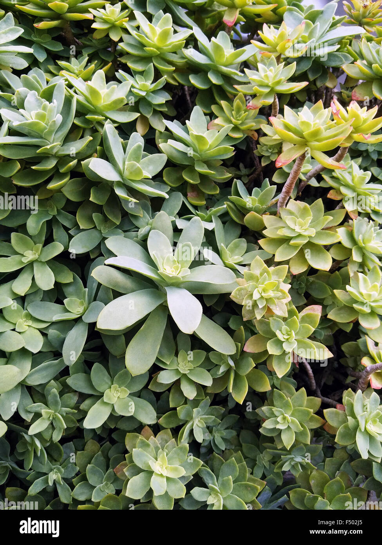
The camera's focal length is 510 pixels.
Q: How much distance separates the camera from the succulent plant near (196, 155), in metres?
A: The depth is 0.42 m.
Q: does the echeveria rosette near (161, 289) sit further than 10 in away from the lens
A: yes
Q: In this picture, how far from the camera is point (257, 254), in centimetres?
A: Looks like 43 cm.
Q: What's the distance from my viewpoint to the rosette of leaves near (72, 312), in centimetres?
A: It's 40 cm away.
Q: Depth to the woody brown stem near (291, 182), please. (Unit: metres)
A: Estimated at 0.40 m.
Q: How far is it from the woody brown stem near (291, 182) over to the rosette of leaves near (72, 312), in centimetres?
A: approx 20 cm
